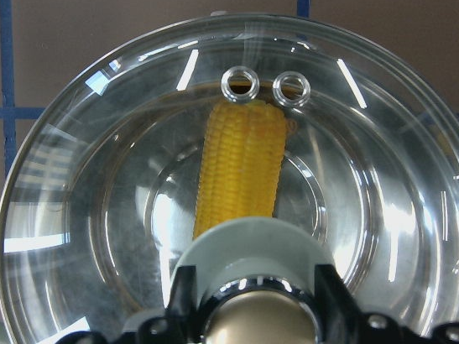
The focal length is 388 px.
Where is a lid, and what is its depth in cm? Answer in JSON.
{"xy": [106, 192], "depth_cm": 23.4}
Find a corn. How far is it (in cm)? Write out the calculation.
Location: (237, 169)
Endpoints: (201, 165), (278, 178)
Size in the image = √((278 - 201)² + (178 - 165)²) = 78 px
Actual size ≈ 5.0 cm
Depth = focal length × actual size / size in the image = 388 × 5.0 / 78 = 24.9 cm
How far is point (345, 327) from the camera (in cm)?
11.6
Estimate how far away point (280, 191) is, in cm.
28.8
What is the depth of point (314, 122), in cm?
24.4
